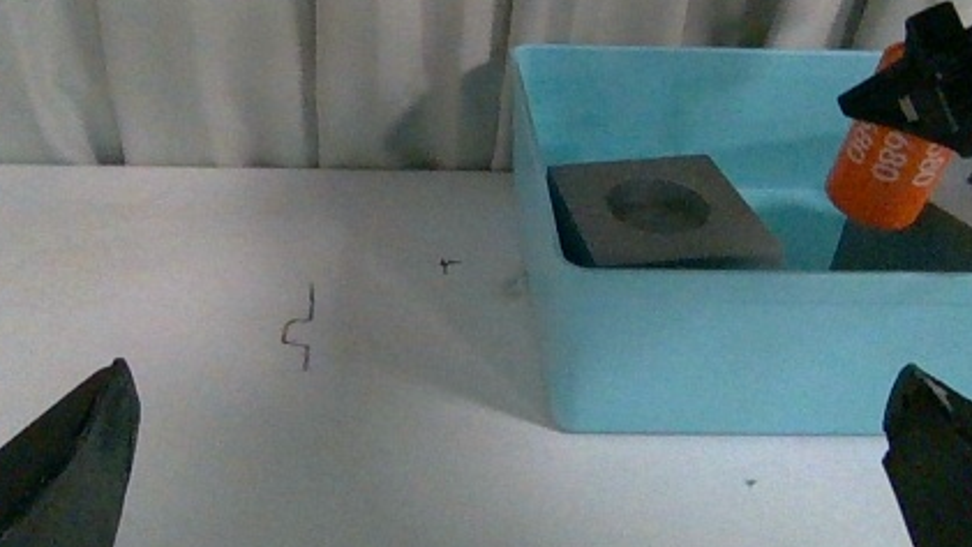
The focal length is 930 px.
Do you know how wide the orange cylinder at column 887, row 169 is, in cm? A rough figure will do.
about 4 cm
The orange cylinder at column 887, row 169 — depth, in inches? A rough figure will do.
about 17 in
